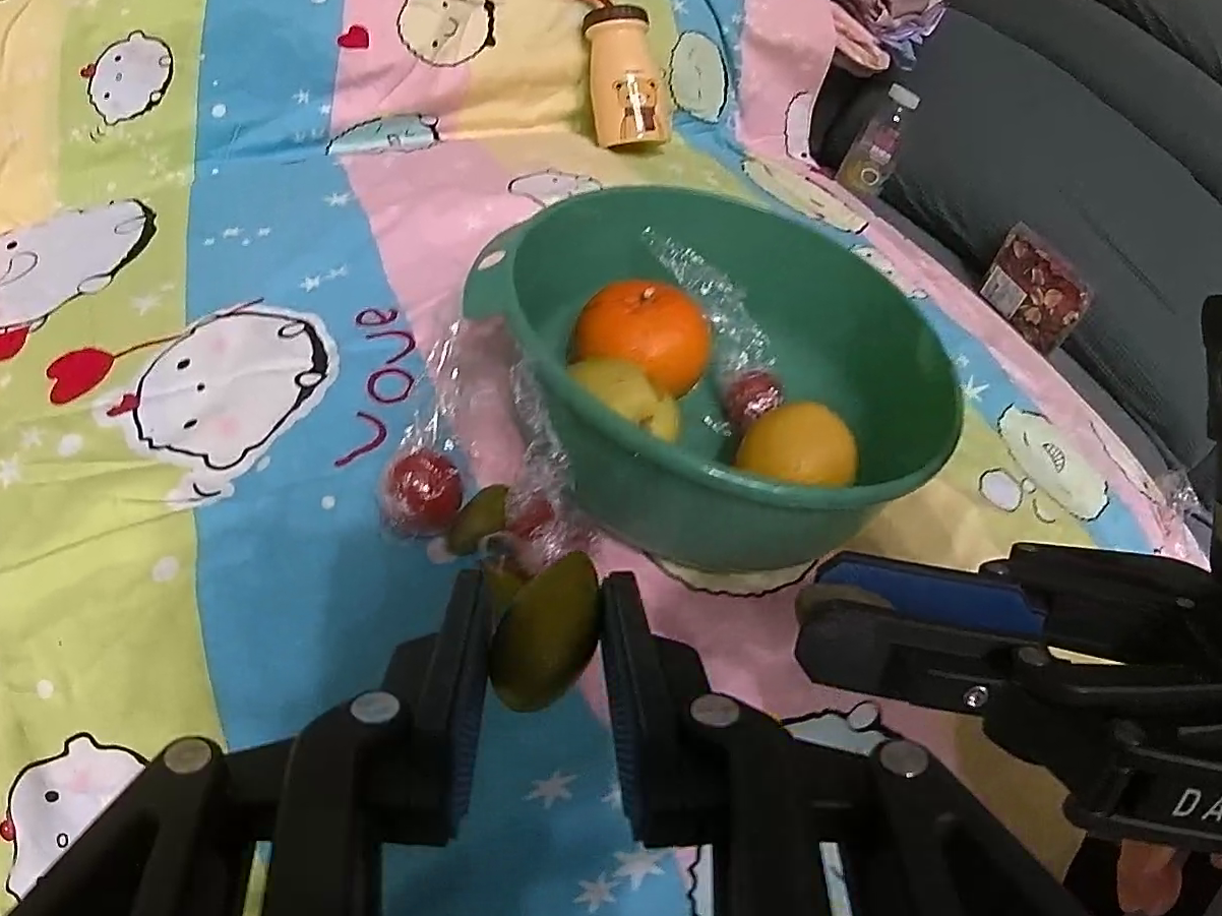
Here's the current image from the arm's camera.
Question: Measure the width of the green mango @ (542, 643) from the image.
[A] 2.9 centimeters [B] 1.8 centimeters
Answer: B

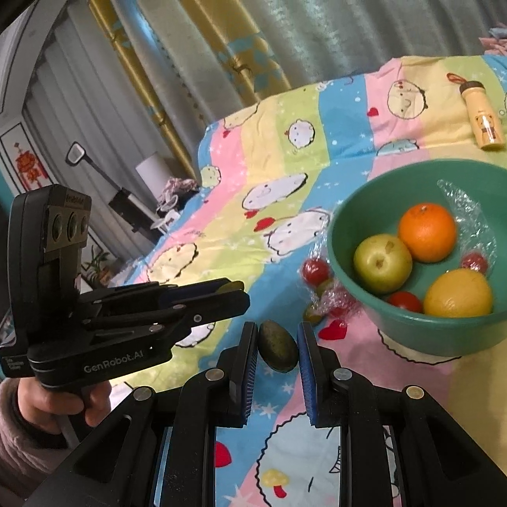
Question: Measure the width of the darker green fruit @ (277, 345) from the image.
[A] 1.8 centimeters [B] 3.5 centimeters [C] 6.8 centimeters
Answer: A

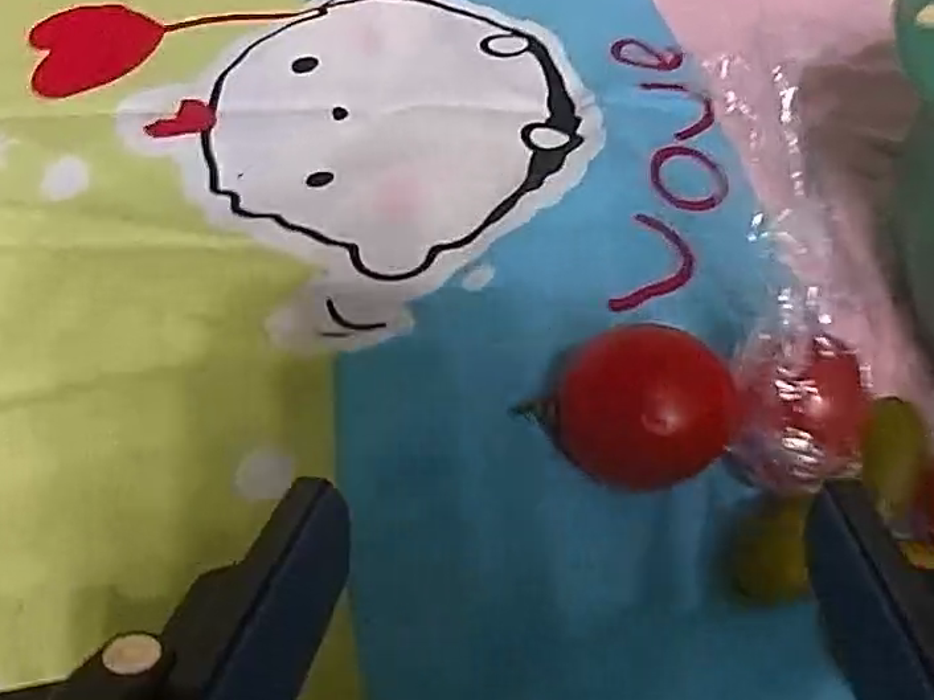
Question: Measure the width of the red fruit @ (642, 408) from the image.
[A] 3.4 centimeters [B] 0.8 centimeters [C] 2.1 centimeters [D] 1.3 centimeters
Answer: A

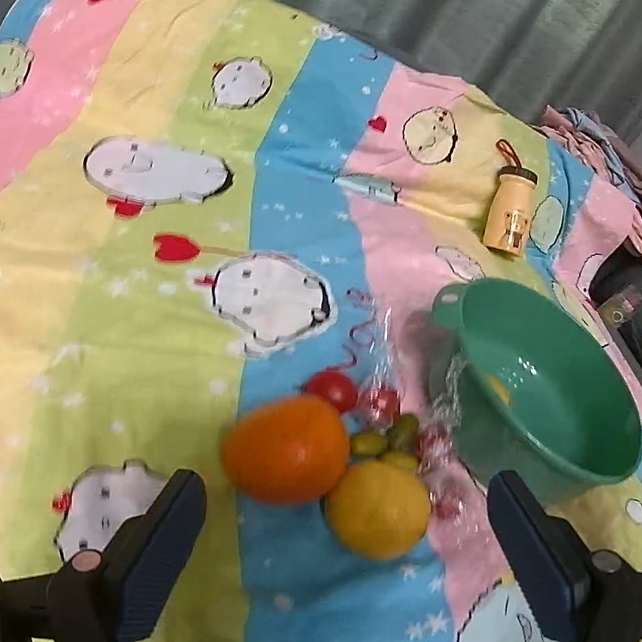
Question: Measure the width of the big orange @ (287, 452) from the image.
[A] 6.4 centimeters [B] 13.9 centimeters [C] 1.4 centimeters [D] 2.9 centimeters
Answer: A

